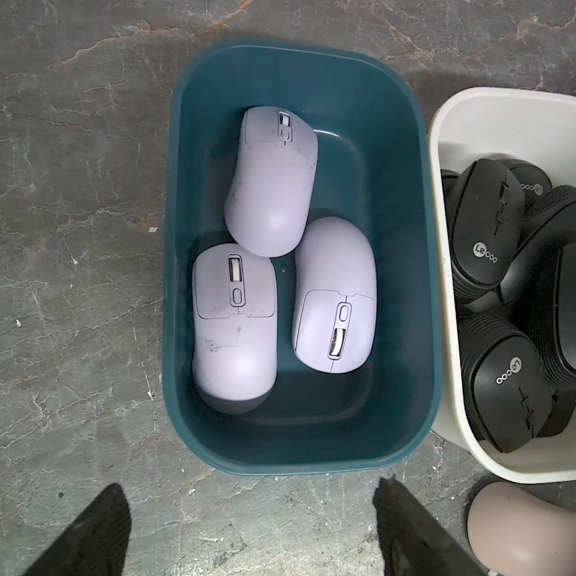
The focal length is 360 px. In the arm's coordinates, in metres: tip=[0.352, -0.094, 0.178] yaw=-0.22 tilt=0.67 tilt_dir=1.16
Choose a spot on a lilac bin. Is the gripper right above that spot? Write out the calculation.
Lilac bin: pixel (180, 222)
Spot straight below the gripper: (220, 429)
Gap right in the image ≈ -0.028 m
Gap up in the image ≈ 0.118 m
Image right, in the arm's axes = (cos(yaw), sin(yaw)) = (cos(-0.22), sin(-0.22)) = (0.976, -0.218)
Image up, in the arm's axes = (-sin(yaw), cos(yaw)) = (0.218, 0.976)
Move = gap right · image right + gap up · image up = -0.028 · (0.976, -0.218) + 0.118 · (0.218, 0.976) = (-0.002, 0.121) m
Target = tip + move = (0.352, -0.094) + (-0.002, 0.121) = (0.350, 0.027) m
Length of the move = √((-0.002)² + 0.121²) = 0.121 m
Lined up (within 0.02 m)? 0.121 ≥ 0.02, so no
